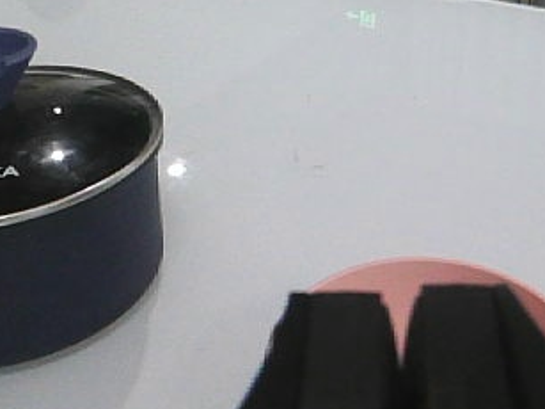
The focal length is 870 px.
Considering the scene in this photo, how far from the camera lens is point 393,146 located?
0.63 meters

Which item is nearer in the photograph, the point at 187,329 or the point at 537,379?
the point at 537,379

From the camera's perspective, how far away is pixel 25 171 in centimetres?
42.0

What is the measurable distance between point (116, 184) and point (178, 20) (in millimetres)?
457

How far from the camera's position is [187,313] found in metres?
0.48

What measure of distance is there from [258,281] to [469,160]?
196 mm

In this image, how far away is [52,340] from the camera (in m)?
0.44

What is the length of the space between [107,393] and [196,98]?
1.041 ft

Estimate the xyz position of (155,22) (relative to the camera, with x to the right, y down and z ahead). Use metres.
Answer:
(-0.112, -0.175, 0.847)

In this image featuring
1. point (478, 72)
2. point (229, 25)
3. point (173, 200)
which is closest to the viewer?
point (173, 200)

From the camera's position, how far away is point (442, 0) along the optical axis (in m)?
0.89

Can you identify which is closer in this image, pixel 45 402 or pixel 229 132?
pixel 45 402

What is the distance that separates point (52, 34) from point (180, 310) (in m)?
0.43

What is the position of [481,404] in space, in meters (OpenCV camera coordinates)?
(0.021, 0.020, 0.087)

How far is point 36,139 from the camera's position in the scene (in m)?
0.44

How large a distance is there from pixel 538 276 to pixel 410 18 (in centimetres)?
41.9

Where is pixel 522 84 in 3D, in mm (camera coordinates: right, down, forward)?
(210, -100, 713)

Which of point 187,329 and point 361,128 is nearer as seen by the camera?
point 187,329

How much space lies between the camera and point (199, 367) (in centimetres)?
44.8

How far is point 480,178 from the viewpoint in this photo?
0.59 meters

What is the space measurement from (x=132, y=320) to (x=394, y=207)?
0.597 feet

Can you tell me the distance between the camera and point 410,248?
1.722 ft

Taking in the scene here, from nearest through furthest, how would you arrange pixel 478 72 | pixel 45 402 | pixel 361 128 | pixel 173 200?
pixel 45 402
pixel 173 200
pixel 361 128
pixel 478 72
